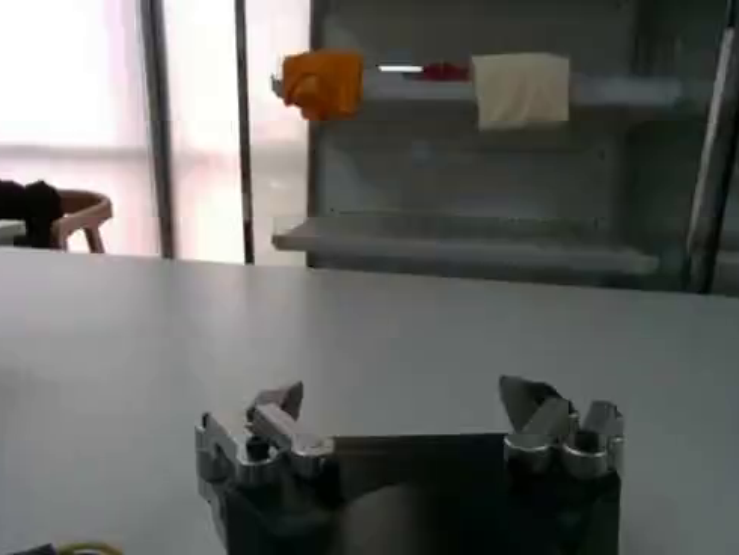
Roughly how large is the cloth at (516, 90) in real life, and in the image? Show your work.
Physical size ≈ 19.3 cm
Edge pixels: (477, 93), (569, 87)
Apparent size = √((569 - 477)² + (93 - 87)²) = 92 px
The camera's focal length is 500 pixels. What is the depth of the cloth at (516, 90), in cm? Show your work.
Distance from the camera = focal length · physical size / apparent size = 500 · 19.3 / 92 = 104.9 cm
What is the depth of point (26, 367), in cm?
36.4
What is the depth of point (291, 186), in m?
1.738
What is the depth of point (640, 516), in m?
0.232
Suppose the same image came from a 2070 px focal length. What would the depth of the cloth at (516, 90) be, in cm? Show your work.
Distance from the camera = focal length · physical size / apparent size = 2070 · 19.3 / 92 = 434.2 cm
